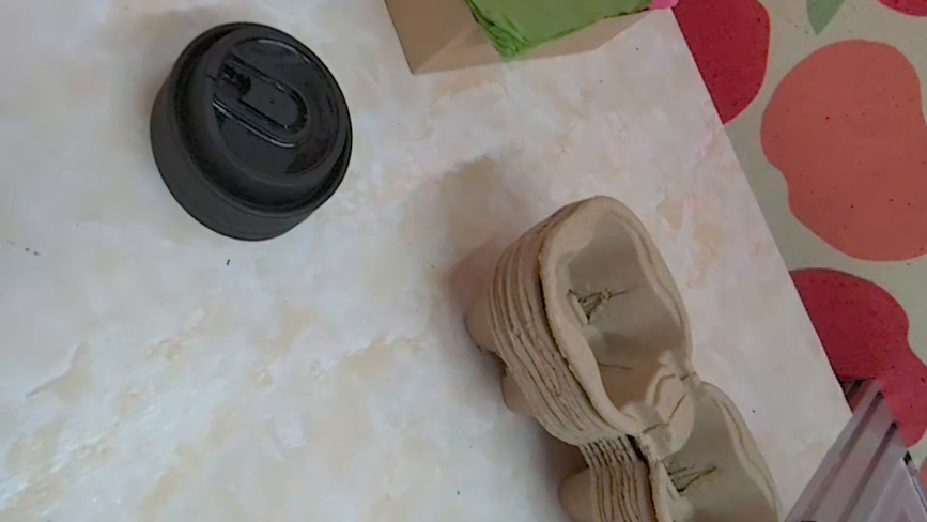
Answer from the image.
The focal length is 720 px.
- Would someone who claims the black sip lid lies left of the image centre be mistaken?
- No
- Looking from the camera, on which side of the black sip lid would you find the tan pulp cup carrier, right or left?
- Right
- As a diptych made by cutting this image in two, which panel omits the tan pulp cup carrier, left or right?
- Left
